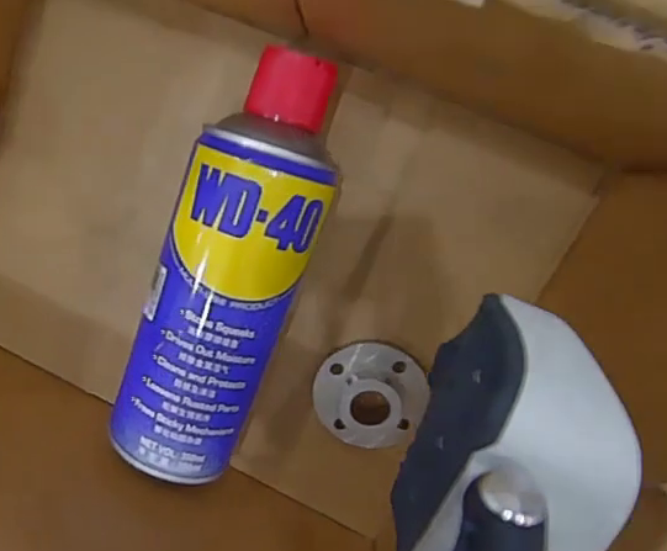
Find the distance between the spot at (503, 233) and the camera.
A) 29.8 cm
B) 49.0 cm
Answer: A
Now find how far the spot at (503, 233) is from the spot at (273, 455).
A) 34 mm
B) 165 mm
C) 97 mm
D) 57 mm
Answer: B
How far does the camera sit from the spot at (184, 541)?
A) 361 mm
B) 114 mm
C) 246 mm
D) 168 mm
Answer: C
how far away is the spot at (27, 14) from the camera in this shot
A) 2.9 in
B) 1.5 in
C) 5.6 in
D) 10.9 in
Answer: D
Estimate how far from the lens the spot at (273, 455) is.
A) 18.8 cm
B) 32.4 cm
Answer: B
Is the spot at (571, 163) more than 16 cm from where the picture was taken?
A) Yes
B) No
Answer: A
